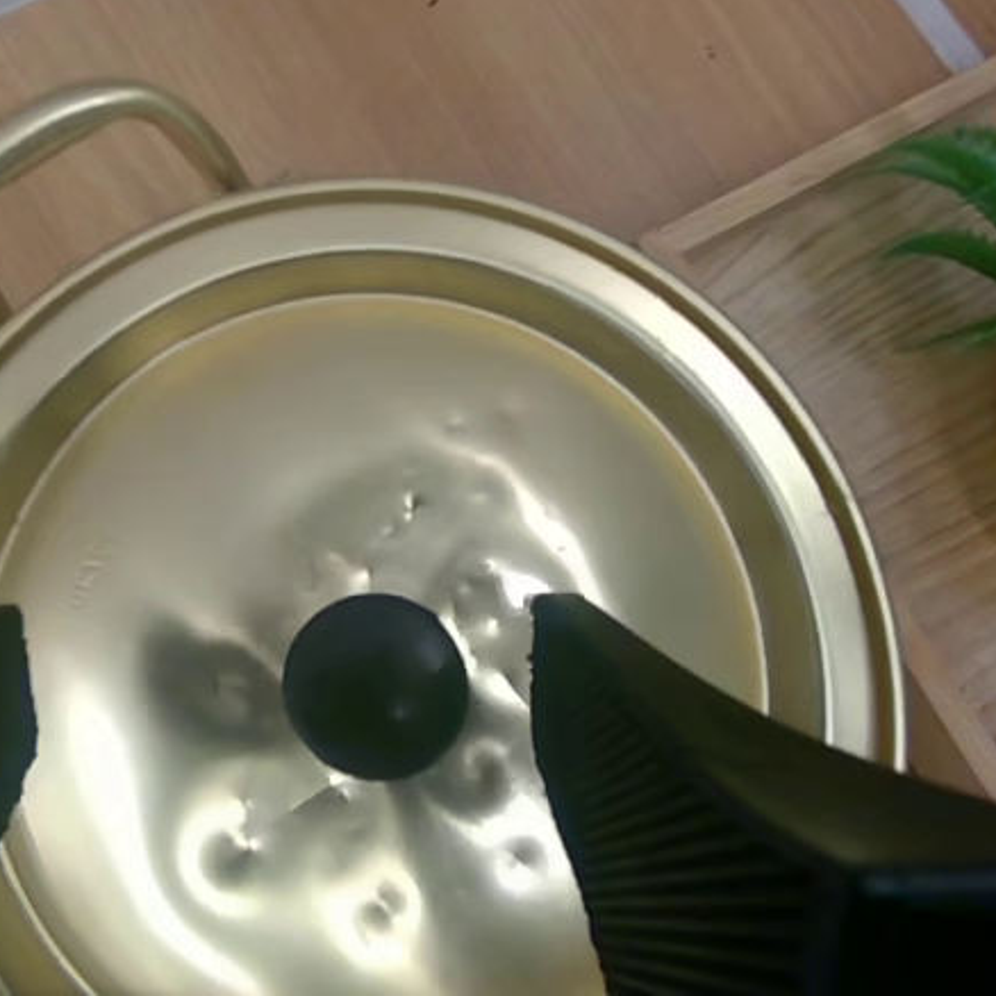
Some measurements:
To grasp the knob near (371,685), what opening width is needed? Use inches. 1.0
